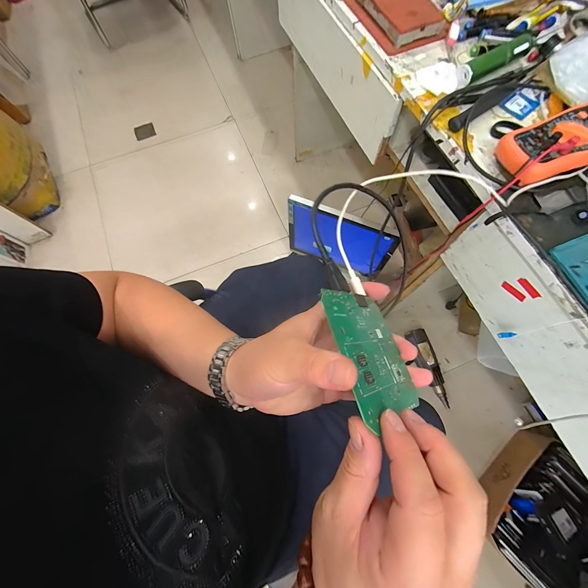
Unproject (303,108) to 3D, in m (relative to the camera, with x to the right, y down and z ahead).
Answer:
(0.043, -0.819, 1.161)

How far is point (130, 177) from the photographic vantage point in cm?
152.4

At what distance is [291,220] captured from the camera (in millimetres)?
952

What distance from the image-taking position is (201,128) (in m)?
1.499

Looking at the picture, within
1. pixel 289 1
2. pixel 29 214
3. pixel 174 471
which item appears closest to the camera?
pixel 174 471

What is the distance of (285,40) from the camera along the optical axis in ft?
5.419

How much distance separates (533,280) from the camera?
394 millimetres

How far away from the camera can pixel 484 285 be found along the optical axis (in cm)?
48.2

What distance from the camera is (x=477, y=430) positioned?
3.420 ft

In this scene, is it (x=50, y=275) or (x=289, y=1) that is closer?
(x=50, y=275)

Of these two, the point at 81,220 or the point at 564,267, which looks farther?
the point at 81,220

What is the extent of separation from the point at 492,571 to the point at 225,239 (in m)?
1.631

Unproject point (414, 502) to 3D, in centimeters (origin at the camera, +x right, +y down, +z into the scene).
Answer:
(6.0, 10.3, 13.1)

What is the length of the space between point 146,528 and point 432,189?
27.95 inches

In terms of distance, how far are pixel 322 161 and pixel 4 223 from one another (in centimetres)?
141.9

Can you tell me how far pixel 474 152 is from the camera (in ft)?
1.389

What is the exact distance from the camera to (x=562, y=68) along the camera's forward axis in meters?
0.425

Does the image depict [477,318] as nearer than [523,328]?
No

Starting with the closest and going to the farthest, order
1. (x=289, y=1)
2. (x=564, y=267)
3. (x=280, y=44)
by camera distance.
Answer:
1. (x=564, y=267)
2. (x=289, y=1)
3. (x=280, y=44)

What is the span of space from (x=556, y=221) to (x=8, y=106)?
240.8cm

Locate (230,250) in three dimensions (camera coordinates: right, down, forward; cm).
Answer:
(-29.7, -20.2, 123.8)

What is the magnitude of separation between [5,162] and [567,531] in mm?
2381

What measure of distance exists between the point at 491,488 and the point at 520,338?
742mm
